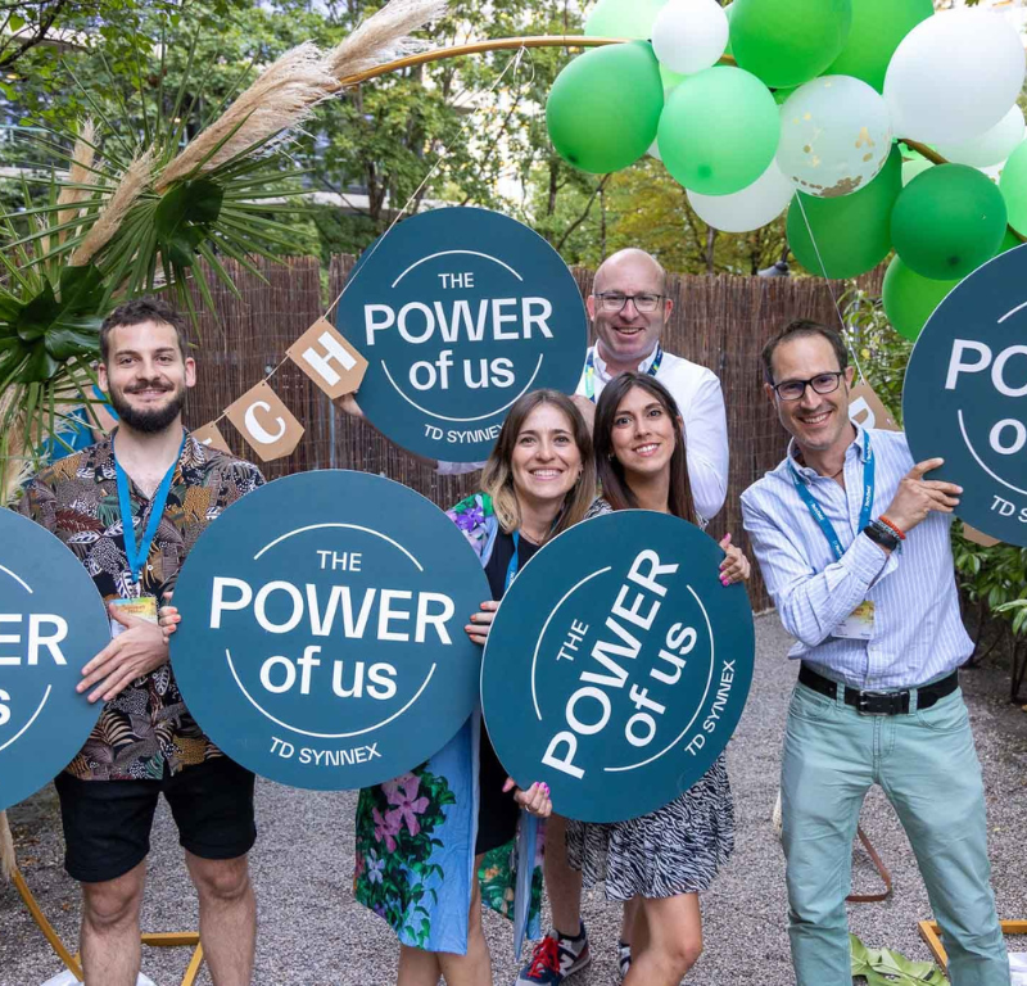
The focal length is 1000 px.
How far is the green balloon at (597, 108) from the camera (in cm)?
252.0
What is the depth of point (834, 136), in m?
2.455
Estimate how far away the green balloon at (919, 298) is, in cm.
287.1
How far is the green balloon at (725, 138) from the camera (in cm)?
242.8
